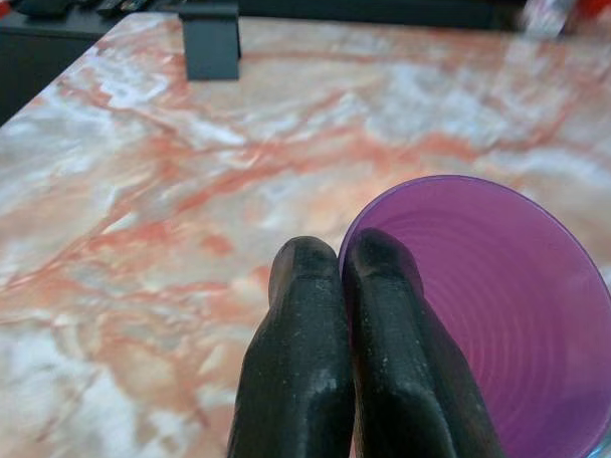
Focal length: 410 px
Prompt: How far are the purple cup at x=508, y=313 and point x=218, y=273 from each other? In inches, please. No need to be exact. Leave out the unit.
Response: 8

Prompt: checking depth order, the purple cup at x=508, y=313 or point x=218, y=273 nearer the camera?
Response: purple cup at x=508, y=313

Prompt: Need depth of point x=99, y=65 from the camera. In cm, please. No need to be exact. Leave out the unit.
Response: 53

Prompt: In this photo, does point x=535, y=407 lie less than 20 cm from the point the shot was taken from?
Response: yep

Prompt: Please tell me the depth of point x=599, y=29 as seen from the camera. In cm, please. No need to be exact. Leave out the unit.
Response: 113

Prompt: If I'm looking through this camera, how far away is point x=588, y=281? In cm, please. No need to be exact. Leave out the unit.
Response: 11

